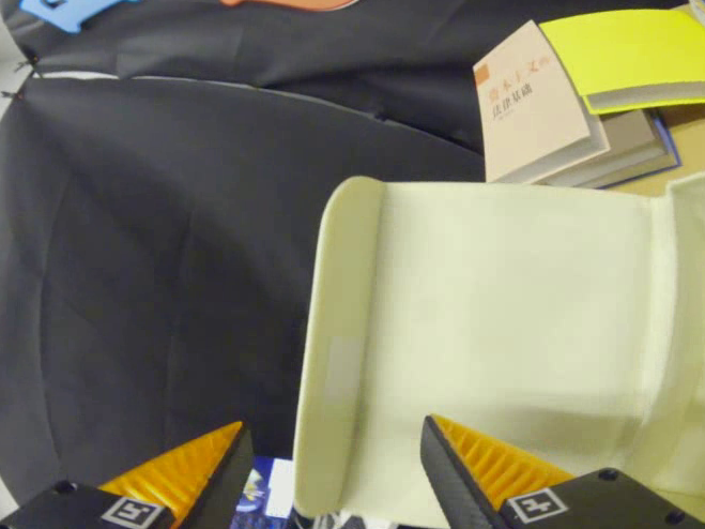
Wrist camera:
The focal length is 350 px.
Let me know the depth of pixel x=221, y=93. Answer in cm.
70.8 cm
Could you estimate how far pixel x=229, y=331 is from the camera in cm?
75.1 cm
Give me the range from the camera to pixel x=91, y=391. Answer in cm.
63.7 cm
camera to pixel x=156, y=203 distance pls
Answer in cm.
70.6 cm
